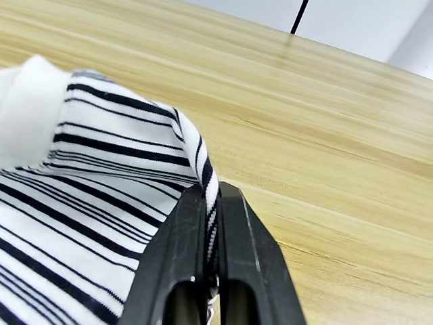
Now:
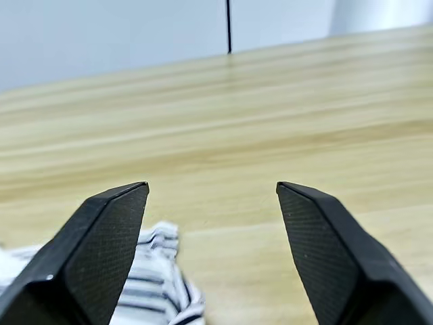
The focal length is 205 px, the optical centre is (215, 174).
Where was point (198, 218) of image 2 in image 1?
[229, 167]
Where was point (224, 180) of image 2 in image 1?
[262, 144]
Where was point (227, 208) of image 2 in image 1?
[259, 170]
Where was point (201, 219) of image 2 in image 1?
[231, 169]
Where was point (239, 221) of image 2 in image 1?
[268, 186]
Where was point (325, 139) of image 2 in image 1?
[366, 150]
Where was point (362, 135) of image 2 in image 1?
[401, 162]
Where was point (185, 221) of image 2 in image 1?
[215, 164]
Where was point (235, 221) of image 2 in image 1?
[265, 184]
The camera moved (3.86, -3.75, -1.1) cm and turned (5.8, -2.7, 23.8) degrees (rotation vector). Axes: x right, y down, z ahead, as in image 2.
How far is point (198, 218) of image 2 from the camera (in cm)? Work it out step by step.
Same point in image 1: (229, 167)
Lens distortion: small
With the camera's turn undone = (229, 167) rotated by (-5.8, 2.7, -23.8) degrees = (239, 180)
Shift in x = 239 - 198 = 41 px
Pixels from centre = 239 - 215 = 24 px
Depth = (focal length * move right - pixels from centre * move ahead) / shift = (205 * 3.86 - 24 * (-1.1)) / 41 = (791.3 - (-26.4)) / 41 = 817.7 / 41 = 19.9 cm
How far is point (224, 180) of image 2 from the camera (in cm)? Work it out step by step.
Same point in image 1: (262, 144)
Lens distortion: small
With the camera's turn undone = (262, 144) rotated by (-5.8, 2.7, -23.8) degrees = (259, 146)
Shift in x = 259 - 224 = 35 px
Pixels from centre = 259 - 215 = 44 px
Depth = (focal length * move right - pixels from centre * move ahead) / shift = (205 * 3.86 - 44 * (-1.1)) / 35 = (791.3 - (-48.4)) / 35 = 839.7 / 35 = 24.0 cm
